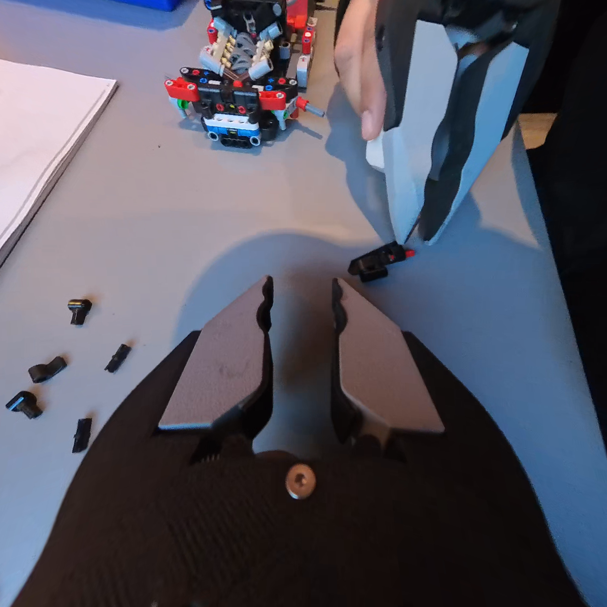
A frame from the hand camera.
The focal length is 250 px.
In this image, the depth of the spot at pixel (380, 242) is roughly 17.7cm.
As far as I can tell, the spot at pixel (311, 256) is 17.3cm from the camera.
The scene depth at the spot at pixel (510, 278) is 17.0cm.
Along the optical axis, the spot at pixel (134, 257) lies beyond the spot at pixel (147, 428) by 10.7cm.
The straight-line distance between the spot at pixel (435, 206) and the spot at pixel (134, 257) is 19.9cm.
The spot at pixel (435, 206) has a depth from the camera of 16.1cm.
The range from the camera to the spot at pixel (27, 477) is 13.0cm.
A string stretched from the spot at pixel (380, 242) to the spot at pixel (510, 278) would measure 8.9cm.
